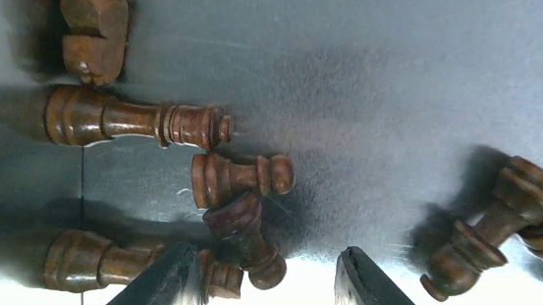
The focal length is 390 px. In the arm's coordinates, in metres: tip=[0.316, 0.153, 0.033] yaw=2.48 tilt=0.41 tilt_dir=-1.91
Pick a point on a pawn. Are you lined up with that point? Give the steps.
Pawn: at (219, 179)
Spot straight below the gripper: (281, 230)
Gap right in the picture ≈ -0.016 m
Gap up in the picture ≈ 0.018 m
Picture right, in the arm's axes = (cos(yaw), sin(yaw)) = (cos(2.48), sin(2.48)) = (-0.789, 0.614)
Picture up, in the arm's axes = (-sin(yaw), cos(yaw)) = (-0.614, -0.789)
Move = gap right · picture right + gap up · picture up = -0.016 · (-0.789, 0.614) + 0.018 · (-0.614, -0.789) = (0.002, -0.024) m
Target = tip + move = (0.316, 0.153) + (0.002, -0.024) = (0.318, 0.129) m
Distance to move = √(0.002² + (-0.024)²) = 0.024 m
Lined up (within 0.02 m)? 0.024 ≥ 0.02, so no
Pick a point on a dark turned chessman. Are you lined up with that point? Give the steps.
Dark turned chessman: at (531, 199)
Spot straight below the gripper: (281, 230)
Gap right in the picture ≈ 0.062 m
Gap up in the picture ≈ 0.015 m
Picture right, in the arm's axes = (cos(yaw), sin(yaw)) = (cos(2.48), sin(2.48)) = (-0.789, 0.614)
Picture up, in the arm's axes = (-sin(yaw), cos(yaw)) = (-0.614, -0.789)
Move = gap right · picture right + gap up · picture up = 0.062 · (-0.789, 0.614) + 0.015 · (-0.614, -0.789) = (-0.058, 0.026) m
Target = tip + move = (0.316, 0.153) + (-0.058, 0.026) = (0.258, 0.179) m
Distance to move = √((-0.058)² + 0.026²) = 0.064 m
Lined up (within 0.02 m)? 0.064 ≥ 0.02, so no
